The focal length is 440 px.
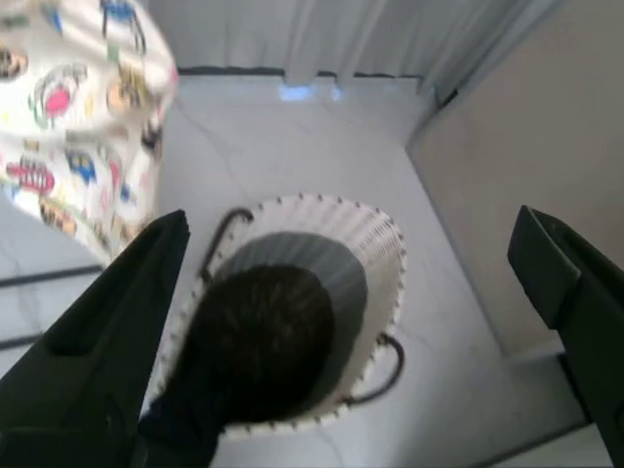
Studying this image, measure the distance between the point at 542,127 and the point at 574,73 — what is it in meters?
0.145

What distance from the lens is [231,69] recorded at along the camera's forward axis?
4.670ft

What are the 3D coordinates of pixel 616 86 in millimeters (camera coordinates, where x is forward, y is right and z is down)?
(963, 684, -330)

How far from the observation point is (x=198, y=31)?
1.260 metres

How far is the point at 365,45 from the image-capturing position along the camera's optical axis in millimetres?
1489

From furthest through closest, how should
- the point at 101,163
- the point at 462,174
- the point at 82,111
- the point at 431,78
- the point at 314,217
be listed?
the point at 431,78 → the point at 462,174 → the point at 314,217 → the point at 101,163 → the point at 82,111

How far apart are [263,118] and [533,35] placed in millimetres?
807

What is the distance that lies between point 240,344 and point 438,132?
0.920 m

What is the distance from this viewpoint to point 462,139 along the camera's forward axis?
135.9 centimetres

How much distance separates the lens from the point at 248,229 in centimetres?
83.3

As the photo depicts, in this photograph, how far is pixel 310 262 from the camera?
1.088 meters

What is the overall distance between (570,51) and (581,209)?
0.382m

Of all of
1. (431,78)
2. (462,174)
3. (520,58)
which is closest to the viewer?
(520,58)

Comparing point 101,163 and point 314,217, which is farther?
point 314,217

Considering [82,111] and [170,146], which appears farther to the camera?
[170,146]

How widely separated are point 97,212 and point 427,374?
1.046 m

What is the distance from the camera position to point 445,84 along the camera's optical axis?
67.70 inches

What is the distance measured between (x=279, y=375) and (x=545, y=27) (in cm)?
109.8

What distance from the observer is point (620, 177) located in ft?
3.235

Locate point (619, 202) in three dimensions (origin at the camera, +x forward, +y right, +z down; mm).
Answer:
(998, 714, -72)

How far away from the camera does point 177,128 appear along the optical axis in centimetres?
130.8

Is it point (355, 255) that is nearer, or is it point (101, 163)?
point (101, 163)

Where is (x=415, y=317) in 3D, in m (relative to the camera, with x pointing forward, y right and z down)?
(1.324, 0.314, 0.253)
